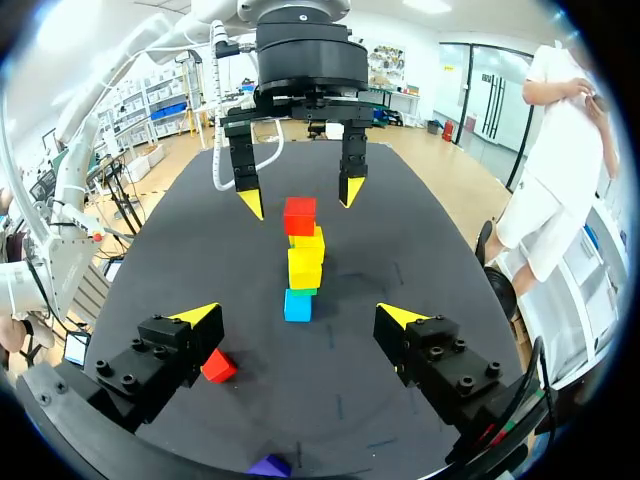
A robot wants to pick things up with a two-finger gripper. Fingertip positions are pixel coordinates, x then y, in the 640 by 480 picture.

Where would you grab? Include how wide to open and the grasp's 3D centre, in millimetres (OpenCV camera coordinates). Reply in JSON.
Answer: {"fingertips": [[270, 239], [338, 238]], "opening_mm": 71, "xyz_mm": [-2, 7, 221]}

